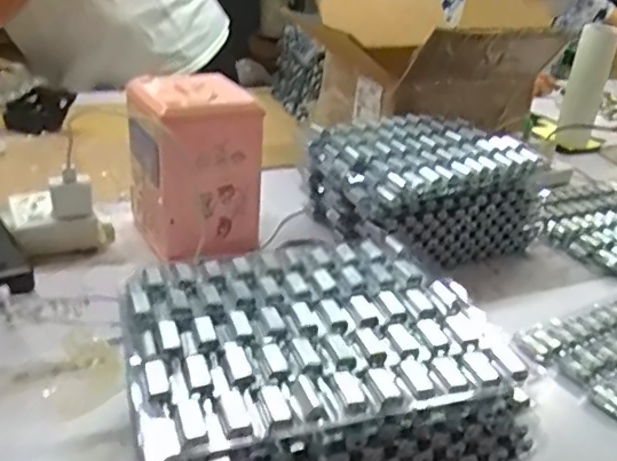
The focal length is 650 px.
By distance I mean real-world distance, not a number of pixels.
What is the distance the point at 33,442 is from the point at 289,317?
21.4 centimetres

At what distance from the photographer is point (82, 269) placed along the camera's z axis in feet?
2.37

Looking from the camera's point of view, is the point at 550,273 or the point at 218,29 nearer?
the point at 550,273

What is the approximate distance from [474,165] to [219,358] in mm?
450

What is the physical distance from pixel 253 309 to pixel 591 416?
31.1 cm

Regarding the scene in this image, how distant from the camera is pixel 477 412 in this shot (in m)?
0.42

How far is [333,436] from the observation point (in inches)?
15.13

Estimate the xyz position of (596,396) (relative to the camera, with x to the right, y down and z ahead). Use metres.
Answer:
(0.257, 0.148, 0.571)

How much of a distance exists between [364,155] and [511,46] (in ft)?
1.03

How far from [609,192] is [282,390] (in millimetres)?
761

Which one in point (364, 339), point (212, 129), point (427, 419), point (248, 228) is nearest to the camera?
point (427, 419)

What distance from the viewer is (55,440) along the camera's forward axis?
0.49m

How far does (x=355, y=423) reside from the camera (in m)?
0.39

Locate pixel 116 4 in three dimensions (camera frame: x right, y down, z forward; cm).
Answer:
(-35.9, -42.4, 122.7)

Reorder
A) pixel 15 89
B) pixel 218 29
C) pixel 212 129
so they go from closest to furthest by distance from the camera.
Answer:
pixel 212 129
pixel 15 89
pixel 218 29

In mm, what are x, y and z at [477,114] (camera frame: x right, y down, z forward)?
(264, -180, 1008)

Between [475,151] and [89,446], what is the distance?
546 mm

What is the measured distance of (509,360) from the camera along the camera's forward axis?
1.470ft

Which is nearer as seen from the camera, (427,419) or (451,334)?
(427,419)

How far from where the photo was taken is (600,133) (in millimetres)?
1185

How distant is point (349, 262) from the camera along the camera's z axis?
1.786ft

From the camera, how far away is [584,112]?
117.2cm

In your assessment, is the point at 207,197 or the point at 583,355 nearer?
the point at 583,355
